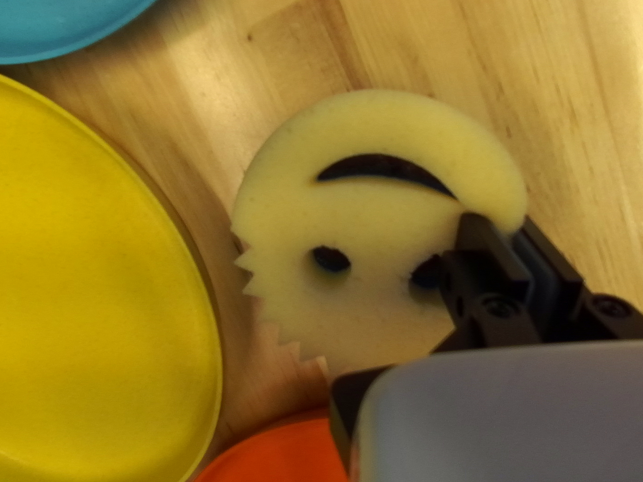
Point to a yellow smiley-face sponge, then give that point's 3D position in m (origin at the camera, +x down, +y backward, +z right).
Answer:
(365, 219), at (-0.007, -0.151, 0.014)

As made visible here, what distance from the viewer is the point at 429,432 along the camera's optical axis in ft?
0.219

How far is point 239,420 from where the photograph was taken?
0.810 ft

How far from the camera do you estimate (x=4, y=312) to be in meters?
0.251

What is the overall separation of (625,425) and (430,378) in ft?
0.086

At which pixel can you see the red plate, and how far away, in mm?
(290,454), 243 mm

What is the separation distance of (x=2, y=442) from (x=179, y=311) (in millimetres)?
168

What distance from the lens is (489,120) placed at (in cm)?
17.8

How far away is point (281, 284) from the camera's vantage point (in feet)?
0.538

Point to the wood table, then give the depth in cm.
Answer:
(624, 135), 17.1 cm

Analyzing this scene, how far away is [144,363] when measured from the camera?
24.3 centimetres

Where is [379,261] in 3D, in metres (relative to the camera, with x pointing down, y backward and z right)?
(0.007, -0.157, 0.019)

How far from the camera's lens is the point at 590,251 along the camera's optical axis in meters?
0.186

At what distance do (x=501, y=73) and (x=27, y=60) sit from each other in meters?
0.176

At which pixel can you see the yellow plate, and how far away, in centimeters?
[27, 268], 23.8 centimeters

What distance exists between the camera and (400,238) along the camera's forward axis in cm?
15.3

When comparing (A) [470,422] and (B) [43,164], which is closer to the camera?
(A) [470,422]

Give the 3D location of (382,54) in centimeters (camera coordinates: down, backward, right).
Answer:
(-6.9, -17.7, 2.2)

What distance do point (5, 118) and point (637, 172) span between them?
0.861ft

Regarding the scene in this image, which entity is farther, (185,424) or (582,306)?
(185,424)

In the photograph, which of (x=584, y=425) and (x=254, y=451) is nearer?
(x=584, y=425)
